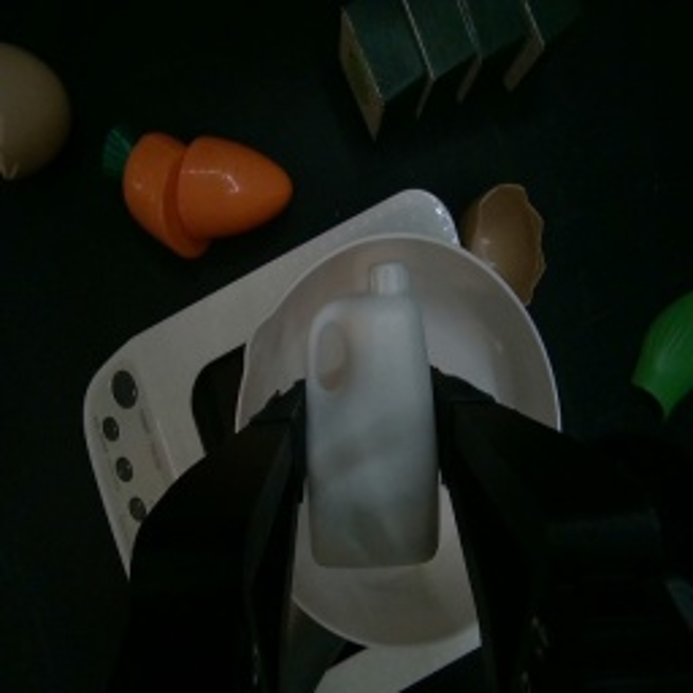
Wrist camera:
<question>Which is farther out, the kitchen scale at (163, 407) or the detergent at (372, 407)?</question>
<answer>kitchen scale</answer>
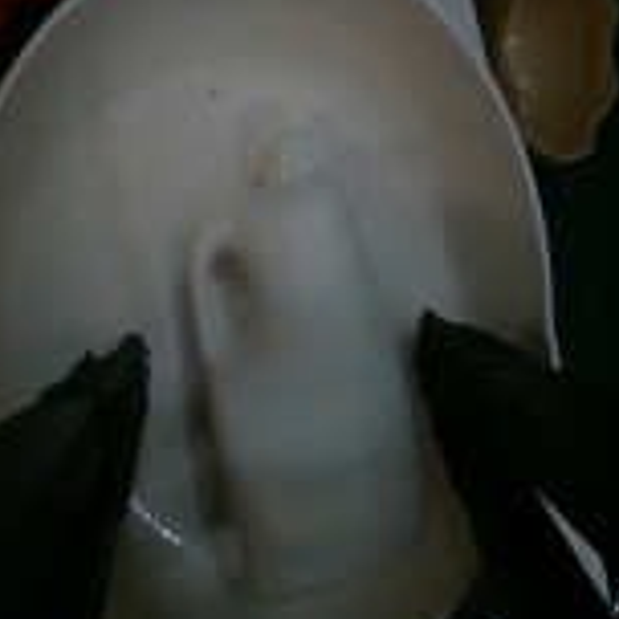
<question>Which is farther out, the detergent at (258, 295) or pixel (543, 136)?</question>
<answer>pixel (543, 136)</answer>
